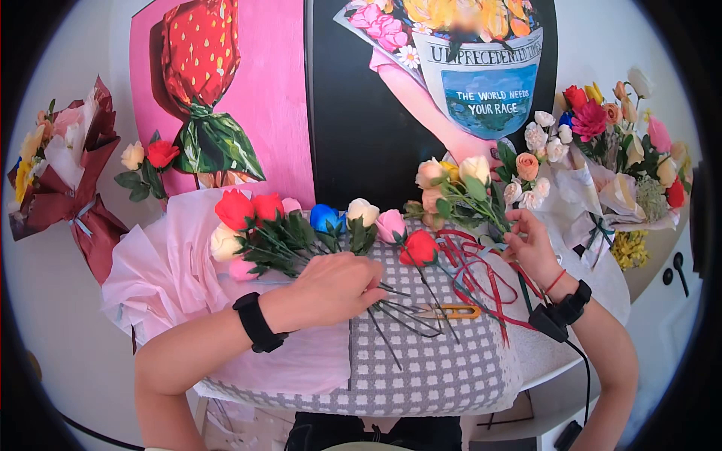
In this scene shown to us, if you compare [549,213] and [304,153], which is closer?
[304,153]

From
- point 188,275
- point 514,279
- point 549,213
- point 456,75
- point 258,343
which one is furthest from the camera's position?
point 549,213

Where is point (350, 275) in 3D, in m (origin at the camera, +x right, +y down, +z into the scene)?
(-0.006, 0.054, 0.223)

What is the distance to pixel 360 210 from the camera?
14.62 inches

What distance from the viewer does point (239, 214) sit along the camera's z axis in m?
0.278

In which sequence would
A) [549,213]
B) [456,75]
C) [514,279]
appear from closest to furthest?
[456,75], [514,279], [549,213]

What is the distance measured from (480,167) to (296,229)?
289mm

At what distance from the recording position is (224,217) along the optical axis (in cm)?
27.9

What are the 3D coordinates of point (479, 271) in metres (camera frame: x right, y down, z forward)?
(0.210, 0.086, 0.347)

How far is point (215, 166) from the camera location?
1.325 feet

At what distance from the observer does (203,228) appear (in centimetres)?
33.0

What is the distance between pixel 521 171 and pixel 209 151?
0.576 meters

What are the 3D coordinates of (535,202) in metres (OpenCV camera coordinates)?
(0.307, -0.032, 0.308)

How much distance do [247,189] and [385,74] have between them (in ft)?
1.124

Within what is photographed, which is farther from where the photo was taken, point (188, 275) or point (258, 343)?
point (188, 275)

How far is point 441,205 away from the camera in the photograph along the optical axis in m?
0.314

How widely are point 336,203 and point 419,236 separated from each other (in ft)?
0.601

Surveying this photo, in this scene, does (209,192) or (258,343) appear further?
(209,192)

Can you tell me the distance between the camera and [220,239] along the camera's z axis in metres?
0.287

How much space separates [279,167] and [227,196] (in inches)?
6.04

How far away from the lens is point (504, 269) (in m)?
0.345

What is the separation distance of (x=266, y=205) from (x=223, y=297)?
0.146 m

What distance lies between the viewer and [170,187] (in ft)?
1.386
